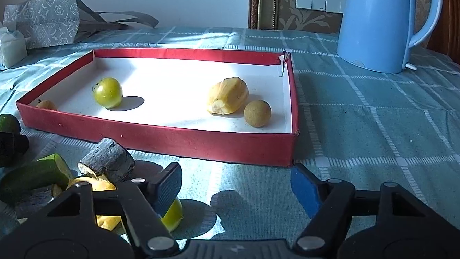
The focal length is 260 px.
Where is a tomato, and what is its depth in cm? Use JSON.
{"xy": [107, 92], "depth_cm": 26.4}
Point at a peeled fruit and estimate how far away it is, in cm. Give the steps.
Position in the image: (227, 95)
Edge pixels: (207, 100), (248, 92)
Size in the image = √((248 − 207)² + (100 − 92)²) = 42 px
Physical size ≈ 4.6 cm
Distance = focal length × physical size ÷ size in the image = 260 × 4.6 ÷ 42 = 28.5 cm
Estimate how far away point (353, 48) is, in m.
0.444
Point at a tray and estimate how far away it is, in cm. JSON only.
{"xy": [204, 140], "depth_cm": 20.0}
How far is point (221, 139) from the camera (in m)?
0.197
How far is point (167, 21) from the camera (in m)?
0.767
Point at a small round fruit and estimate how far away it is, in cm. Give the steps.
Position in the image: (257, 113)
Edge pixels: (243, 113), (271, 113)
Size in the image = 271 − 243 = 28 px
Physical size ≈ 2.7 cm
Distance = focal length × physical size ÷ size in the image = 260 × 2.7 ÷ 28 = 25.1 cm
